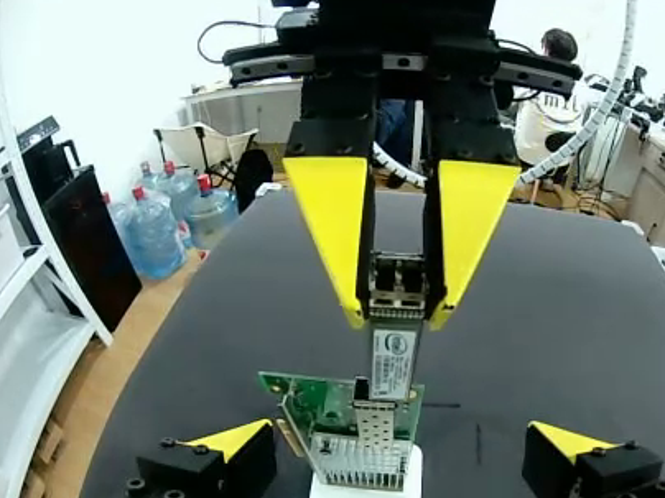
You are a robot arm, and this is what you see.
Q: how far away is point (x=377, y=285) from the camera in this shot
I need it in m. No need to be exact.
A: Around 0.10m.
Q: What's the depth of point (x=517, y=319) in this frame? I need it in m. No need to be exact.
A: Around 0.32m.
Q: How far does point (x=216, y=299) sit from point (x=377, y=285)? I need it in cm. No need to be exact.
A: Around 33cm.
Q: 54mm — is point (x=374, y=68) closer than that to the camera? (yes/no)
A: No.
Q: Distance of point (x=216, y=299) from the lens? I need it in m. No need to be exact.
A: Around 0.39m.
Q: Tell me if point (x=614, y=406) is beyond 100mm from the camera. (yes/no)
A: Yes.
